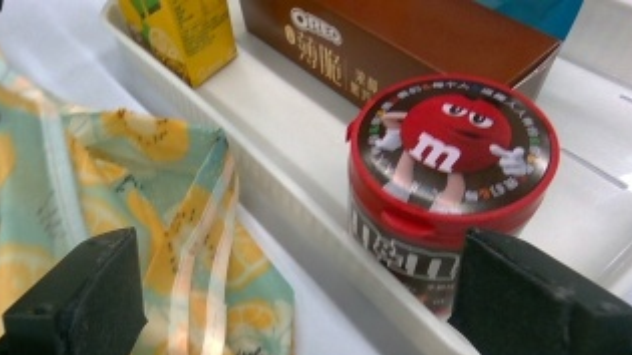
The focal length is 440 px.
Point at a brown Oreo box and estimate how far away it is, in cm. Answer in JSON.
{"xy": [368, 45], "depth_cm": 21.1}
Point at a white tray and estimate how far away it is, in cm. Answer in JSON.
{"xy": [598, 225], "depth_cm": 19.9}
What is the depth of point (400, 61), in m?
0.202
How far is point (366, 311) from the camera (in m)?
0.196
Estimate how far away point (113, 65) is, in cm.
31.1
